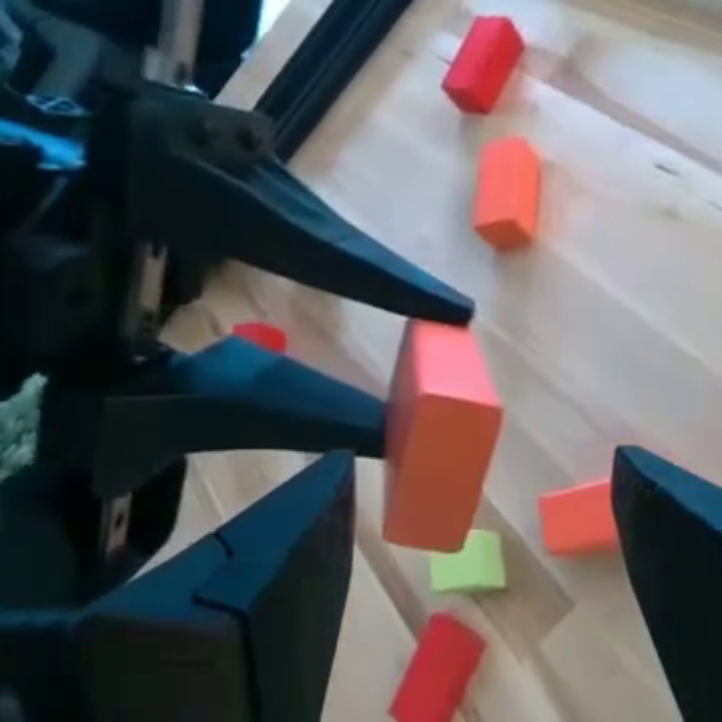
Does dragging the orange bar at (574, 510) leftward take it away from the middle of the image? No
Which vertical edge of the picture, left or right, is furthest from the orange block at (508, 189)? Left
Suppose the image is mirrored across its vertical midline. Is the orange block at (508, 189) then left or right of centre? Left
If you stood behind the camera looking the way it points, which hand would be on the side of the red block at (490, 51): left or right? Right
